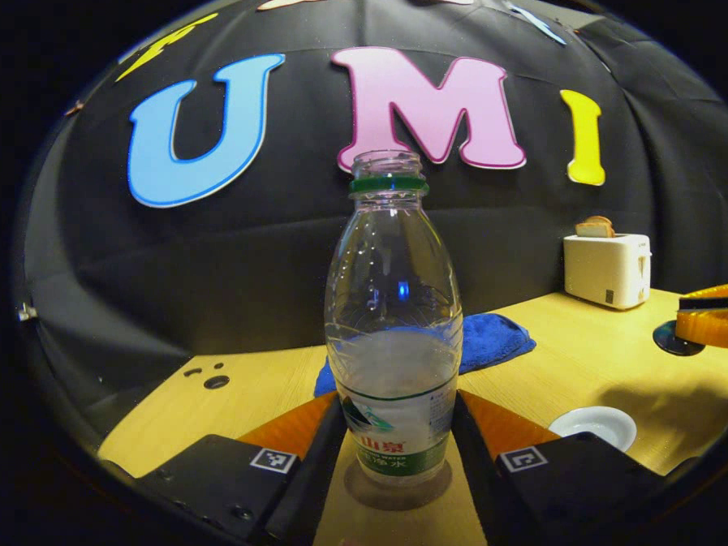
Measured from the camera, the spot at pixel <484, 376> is 28.6 cm away.
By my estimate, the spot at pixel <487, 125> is 35.6 cm from the camera.
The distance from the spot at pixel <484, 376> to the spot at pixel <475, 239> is 26.6 cm.
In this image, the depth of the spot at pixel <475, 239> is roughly 43.1 cm.
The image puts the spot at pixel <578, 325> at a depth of 33.8 cm.
